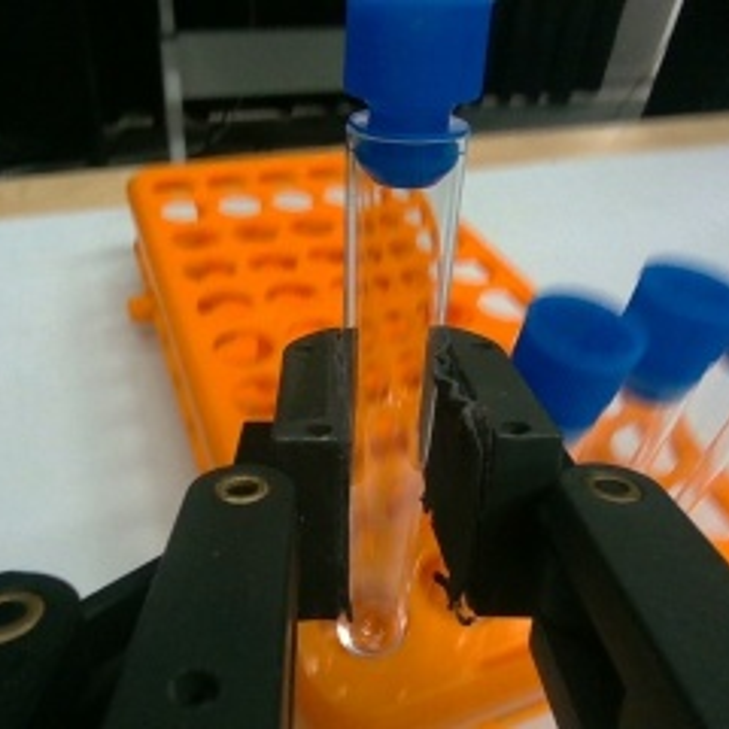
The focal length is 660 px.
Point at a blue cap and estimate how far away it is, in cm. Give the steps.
Location: (687, 311)
Opposite edges: (647, 396), (703, 275)
Size in pixels = sqrt((703 - 647)^2 + (396 - 275)^2) = 133 px
True size: about 2.0 cm
Distance from the camera = focal length * true size / size in pixels = 660 * 2.0 / 133 = 9.9 cm
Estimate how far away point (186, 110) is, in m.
2.038
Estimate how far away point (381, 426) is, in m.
0.080
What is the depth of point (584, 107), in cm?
250.1
